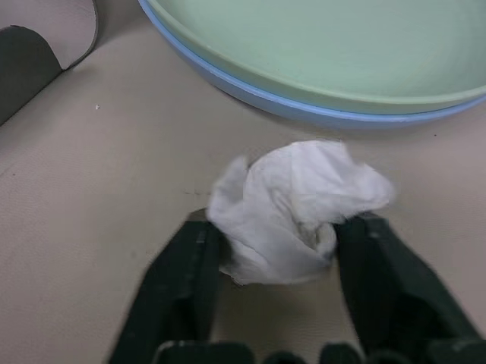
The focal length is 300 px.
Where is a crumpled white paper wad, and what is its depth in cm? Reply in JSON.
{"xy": [295, 197], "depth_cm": 8.4}
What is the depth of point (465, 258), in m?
0.112
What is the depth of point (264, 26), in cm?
14.9
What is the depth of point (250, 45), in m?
0.143
